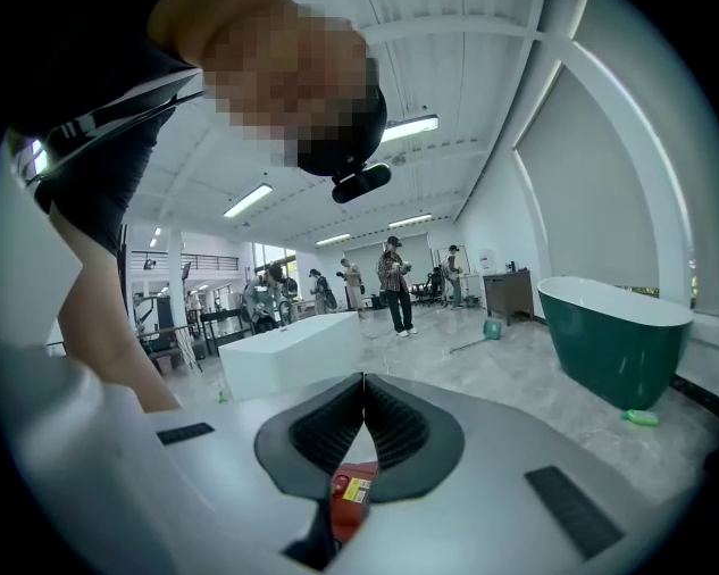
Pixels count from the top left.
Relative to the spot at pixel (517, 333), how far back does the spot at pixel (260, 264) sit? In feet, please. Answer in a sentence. The spot at pixel (260, 264) is more remote from the camera than the spot at pixel (517, 333) by 10 feet.
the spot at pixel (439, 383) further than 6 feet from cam no
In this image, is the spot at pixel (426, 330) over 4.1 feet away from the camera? yes
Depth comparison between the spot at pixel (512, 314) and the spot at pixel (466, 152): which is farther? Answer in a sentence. Looking at the spot at pixel (512, 314) and the spot at pixel (466, 152), the one further back is the spot at pixel (512, 314).
